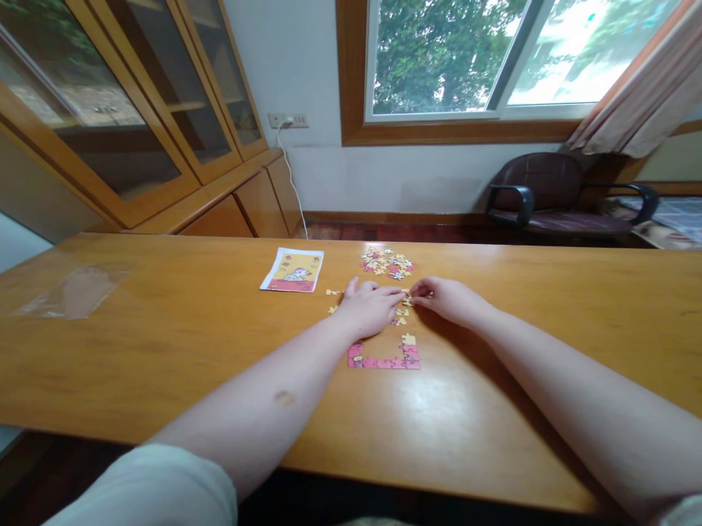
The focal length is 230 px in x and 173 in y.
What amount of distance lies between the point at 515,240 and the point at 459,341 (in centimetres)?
178.1

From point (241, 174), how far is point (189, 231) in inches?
19.91

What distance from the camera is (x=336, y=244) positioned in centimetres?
56.5

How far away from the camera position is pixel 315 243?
571 mm

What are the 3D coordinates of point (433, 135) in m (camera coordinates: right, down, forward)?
(0.508, -1.061, 1.459)

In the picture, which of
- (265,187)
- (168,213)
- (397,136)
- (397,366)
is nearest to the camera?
(397,366)

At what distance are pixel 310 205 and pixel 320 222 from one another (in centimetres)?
20.5

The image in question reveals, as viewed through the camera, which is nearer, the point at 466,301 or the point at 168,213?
the point at 466,301

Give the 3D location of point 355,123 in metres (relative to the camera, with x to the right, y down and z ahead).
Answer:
(0.021, -1.109, 1.361)

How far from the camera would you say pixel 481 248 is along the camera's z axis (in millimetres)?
567

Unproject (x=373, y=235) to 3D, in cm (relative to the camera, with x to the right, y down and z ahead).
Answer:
(18.3, -30.2, 190.5)

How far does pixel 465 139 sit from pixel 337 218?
3.535 ft

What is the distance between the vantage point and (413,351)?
0.35 meters

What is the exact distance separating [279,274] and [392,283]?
23.4cm

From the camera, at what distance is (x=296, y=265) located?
50.4 centimetres

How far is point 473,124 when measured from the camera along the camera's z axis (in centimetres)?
140.7

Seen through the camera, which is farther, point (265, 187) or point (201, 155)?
point (201, 155)

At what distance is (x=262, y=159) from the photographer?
1.23 m

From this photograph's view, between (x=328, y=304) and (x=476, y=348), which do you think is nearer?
(x=476, y=348)

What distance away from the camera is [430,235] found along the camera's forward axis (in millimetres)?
1874

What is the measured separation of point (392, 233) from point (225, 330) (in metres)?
1.68

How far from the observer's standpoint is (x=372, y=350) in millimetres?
346

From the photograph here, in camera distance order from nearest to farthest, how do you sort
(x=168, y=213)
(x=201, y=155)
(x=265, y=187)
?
(x=168, y=213) < (x=265, y=187) < (x=201, y=155)
